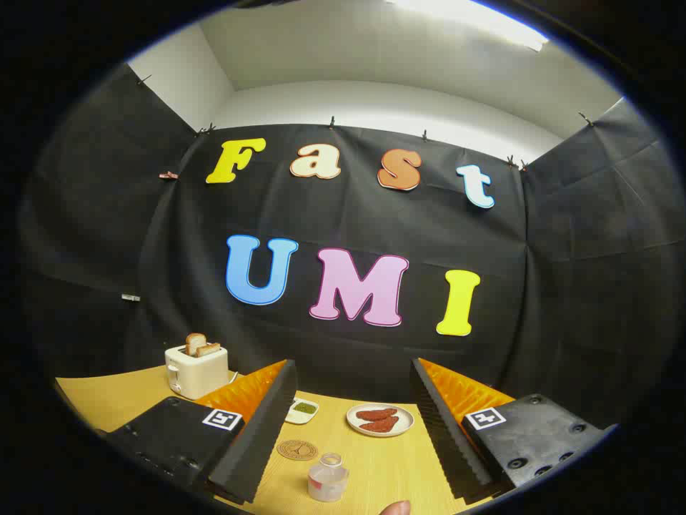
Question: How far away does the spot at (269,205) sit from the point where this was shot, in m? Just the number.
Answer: 0.935

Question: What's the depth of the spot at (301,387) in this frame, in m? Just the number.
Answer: 0.762

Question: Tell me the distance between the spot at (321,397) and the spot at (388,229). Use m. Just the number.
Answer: 0.742

